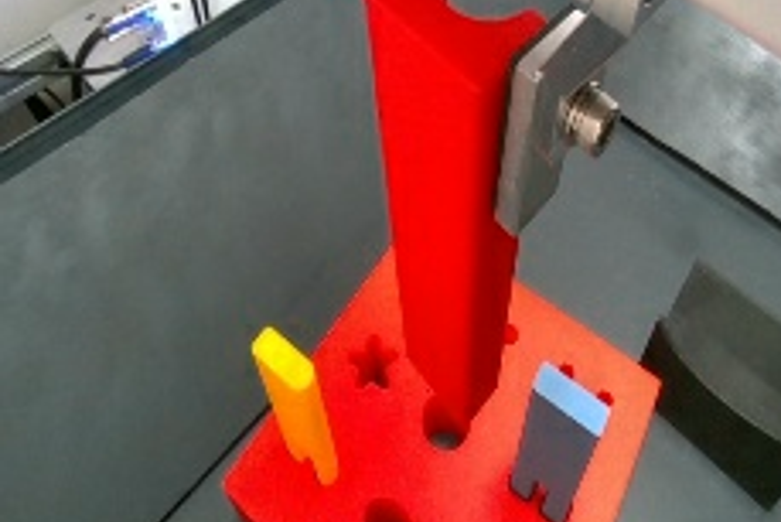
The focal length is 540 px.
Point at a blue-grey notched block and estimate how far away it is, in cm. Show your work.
Position in the image: (564, 421)
Edge pixels: (521, 432), (588, 459)
Apparent size = sqrt((588 - 521)**2 + (459 - 432)**2) = 72 px
Actual size ~ 3.9 cm
Depth = focal length * actual size / apparent size = 540 * 3.9 / 72 = 29.2 cm
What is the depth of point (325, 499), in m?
0.358
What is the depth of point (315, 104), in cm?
46.3
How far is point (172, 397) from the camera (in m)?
0.399
